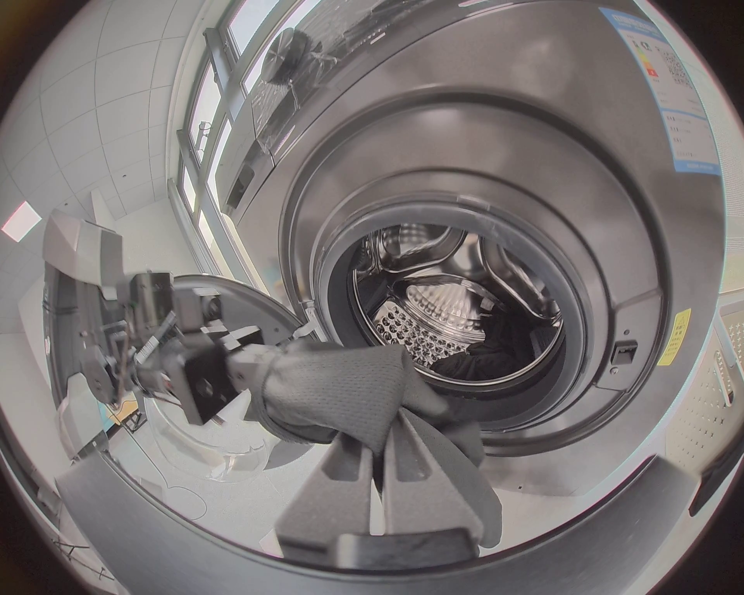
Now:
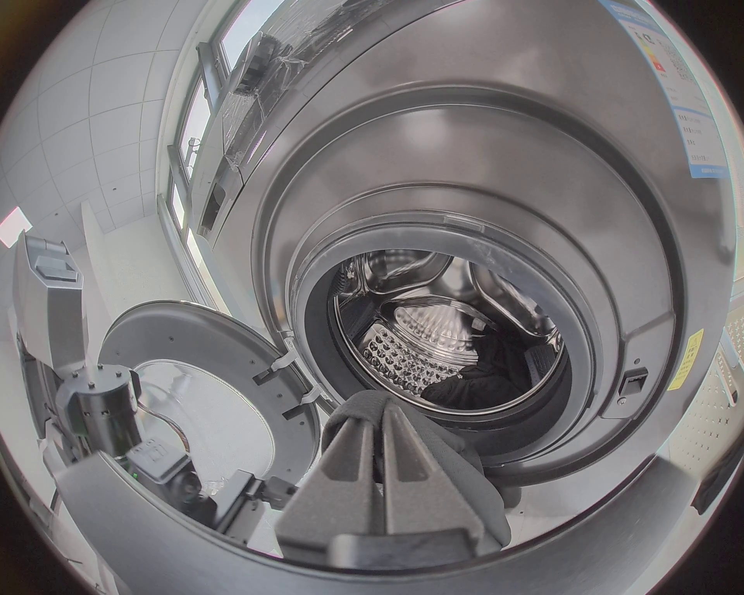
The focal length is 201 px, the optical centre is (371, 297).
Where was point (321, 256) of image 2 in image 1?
[347, 230]
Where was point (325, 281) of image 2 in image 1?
[347, 255]
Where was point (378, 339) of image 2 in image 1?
[390, 316]
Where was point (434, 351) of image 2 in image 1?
[443, 329]
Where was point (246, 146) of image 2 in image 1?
[278, 131]
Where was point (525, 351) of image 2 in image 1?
[530, 332]
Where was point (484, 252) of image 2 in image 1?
[489, 227]
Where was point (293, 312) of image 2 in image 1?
[317, 283]
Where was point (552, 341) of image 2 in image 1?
[557, 323]
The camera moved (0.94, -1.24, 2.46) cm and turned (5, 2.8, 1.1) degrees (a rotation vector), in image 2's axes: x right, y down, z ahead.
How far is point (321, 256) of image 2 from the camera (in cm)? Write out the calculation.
In image 1: (347, 230)
Lens distortion: small
With the camera's turn undone = (347, 230) rotated by (-5, -2.8, -1.1) degrees = (337, 249)
Shift in x = 337 − 321 = 16 px
Pixels from centre = 337 − 371 = -34 px
Depth = (focal length × move right − pixels from centre × move ahead) / shift = (201 × 0.94 − (-34) × 2.46) / 16 = (188.94 − (-83.64)) / 16 = 272.58 / 16 = 17.0 cm
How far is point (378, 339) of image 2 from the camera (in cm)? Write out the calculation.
In image 1: (390, 316)
Lens distortion: small
With the camera's turn undone = (390, 316) rotated by (-5, -2.8, -1.1) degrees = (381, 334)
Shift in y = 334 − 339 = -5 px, too small to triangulate
Depth by eye ≈ 54.7 cm
